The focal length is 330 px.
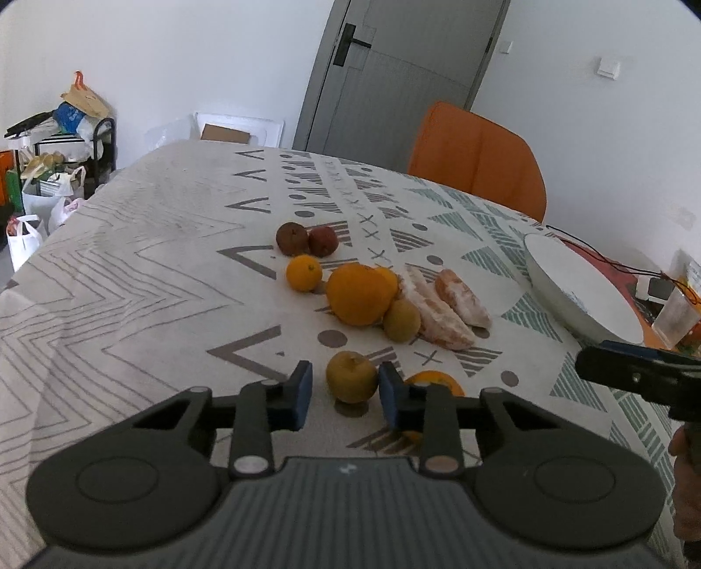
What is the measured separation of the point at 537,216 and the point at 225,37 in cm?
152.2

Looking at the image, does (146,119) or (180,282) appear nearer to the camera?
(180,282)

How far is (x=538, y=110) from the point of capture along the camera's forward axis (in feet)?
3.55

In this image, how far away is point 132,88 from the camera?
1.13 metres

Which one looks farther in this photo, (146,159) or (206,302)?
(146,159)

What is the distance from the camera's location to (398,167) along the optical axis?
5.660 ft

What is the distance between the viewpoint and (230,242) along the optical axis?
24.1 centimetres

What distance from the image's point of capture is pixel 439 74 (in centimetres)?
140.1

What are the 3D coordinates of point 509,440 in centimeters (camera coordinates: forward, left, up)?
(6.4, -3.7, -3.4)

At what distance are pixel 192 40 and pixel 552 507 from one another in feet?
5.88

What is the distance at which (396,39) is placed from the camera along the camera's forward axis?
125.2 centimetres

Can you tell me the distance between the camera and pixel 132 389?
130 mm

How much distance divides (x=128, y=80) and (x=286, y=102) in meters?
0.86

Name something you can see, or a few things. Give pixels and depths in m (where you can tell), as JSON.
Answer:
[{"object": "rack", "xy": [53, 149]}, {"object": "bowl", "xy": [578, 293], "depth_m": 0.368}, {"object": "clear cup", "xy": [675, 315]}, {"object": "patterned tablecloth", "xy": [132, 272], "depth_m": 0.186}, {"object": "orange chair", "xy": [478, 166], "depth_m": 0.805}]

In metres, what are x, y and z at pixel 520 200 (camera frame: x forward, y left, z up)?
(0.818, -0.493, 0.268)

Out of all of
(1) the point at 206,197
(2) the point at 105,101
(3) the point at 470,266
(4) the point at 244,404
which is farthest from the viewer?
(2) the point at 105,101

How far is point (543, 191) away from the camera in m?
0.80

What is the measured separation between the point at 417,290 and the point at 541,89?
1.45 metres
